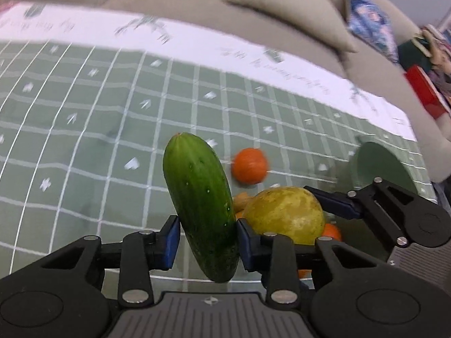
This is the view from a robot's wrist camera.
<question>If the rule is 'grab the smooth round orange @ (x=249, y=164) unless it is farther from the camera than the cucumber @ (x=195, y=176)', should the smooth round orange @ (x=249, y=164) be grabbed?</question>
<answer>no</answer>
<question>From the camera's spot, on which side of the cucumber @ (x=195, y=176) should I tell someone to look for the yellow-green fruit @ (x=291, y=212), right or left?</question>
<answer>right</answer>
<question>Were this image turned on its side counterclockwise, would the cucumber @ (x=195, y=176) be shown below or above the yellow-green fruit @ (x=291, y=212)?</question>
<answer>below</answer>
